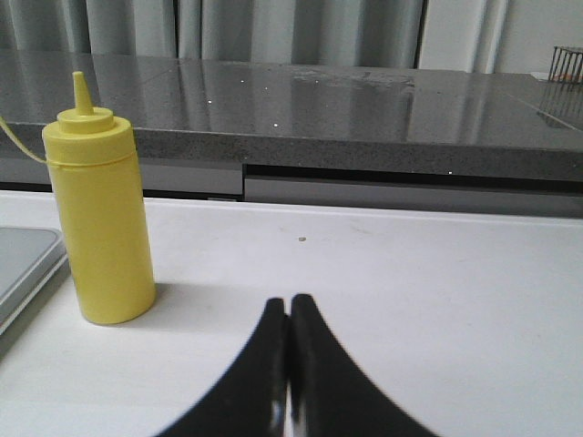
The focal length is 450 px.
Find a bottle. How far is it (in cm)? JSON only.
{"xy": [98, 219], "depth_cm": 32.7}
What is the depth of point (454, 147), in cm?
55.0
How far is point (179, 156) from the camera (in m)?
0.58
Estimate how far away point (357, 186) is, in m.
0.60
